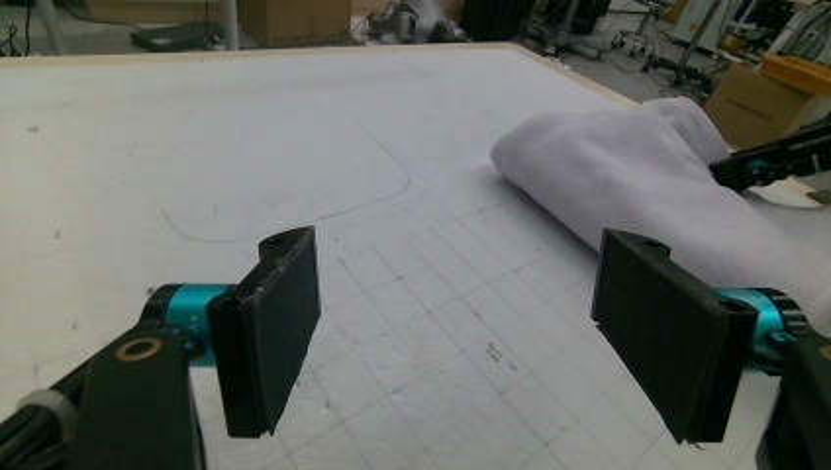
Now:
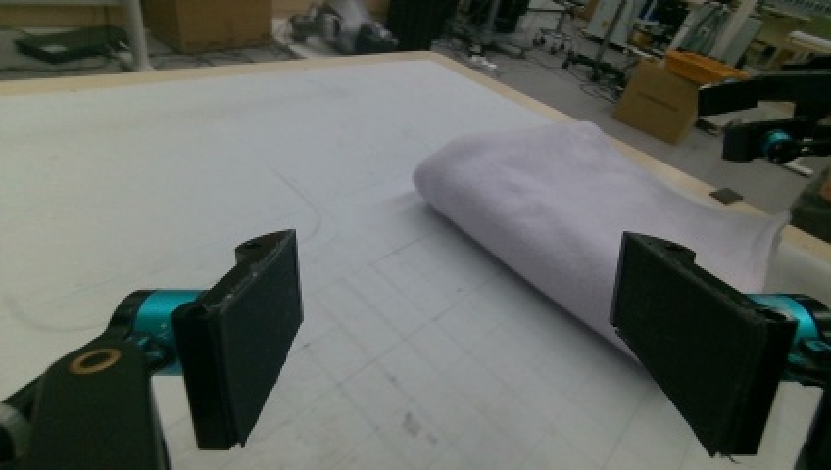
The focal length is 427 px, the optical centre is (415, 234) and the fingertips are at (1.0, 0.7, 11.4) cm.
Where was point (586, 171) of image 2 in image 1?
[668, 153]
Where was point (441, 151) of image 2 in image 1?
[518, 129]
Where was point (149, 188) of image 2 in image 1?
[265, 141]
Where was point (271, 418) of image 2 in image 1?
[371, 330]
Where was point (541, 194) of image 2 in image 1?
[618, 176]
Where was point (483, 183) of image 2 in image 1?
[556, 164]
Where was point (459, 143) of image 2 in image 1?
[536, 121]
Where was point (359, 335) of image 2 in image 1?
[446, 275]
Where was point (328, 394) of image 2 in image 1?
[419, 318]
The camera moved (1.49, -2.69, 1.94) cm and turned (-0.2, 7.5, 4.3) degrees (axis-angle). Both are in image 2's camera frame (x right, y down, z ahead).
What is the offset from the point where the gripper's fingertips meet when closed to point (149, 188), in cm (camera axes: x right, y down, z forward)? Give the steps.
Same point in image 1: (265, 141)
Lens distortion: small
Without the rotation = (265, 141) rotated by (0.2, -7.5, -4.3) degrees = (191, 148)
Parallax in x = 191 − 149 = 42 px
Pixels from centre = 191 − 415 = -224 px
Depth = (focal length × move right − pixels from centre × move ahead) / parallax = (427 × 1.49 − (-224) × 1.94) / 42 = (636.23 − (-434.56)) / 42 = 1070.79 / 42 = 25.5 cm
Right of the camera = (x − centre x) × depth / focal length = (149 − 415) × 25.5 / 427 = -15.9 cm
Down from the camera = (y − centre y) × depth / focal length = (188 − 234) × 25.5 / 427 = -2.7 cm
Offset = (right, down, depth) − fingertips = (-15.9, -2.7, 25.5) − (1.0, 0.7, 11.4) = (-16.9, -3.4, 14.1) cm
Between the fingers? no
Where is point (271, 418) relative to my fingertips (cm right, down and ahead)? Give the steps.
Same point in image 1: (371, 330)
Lens distortion: small
Without the rotation = (371, 330) rotated by (0.2, -7.5, -4.3) degrees = (321, 336)
Parallax in y = 336 − 418 = -82 px
Pixels from centre = 336 − 234 = 102 px
Depth = (focal length × move down − pixels from centre × move ahead) / parallax = (427 × (-2.69) − 102 × 1.94) / (-82) = (-1148.63 − 197.88) / (-82) = -1346.51 / (-82) = 16.4 cm
Right of the camera = (x − centre x) × depth / focal length = (271 − 415) × 16.4 / 427 = -5.5 cm
Down from the camera = (y − centre y) × depth / focal length = (418 − 234) × 16.4 / 427 = 7.1 cm
Offset = (right, down, depth) − fingertips = (-5.5, 7.1, 16.4) − (1.0, 0.7, 11.4) = (-6.5, 6.4, 5.0) cm
Between the fingers? no
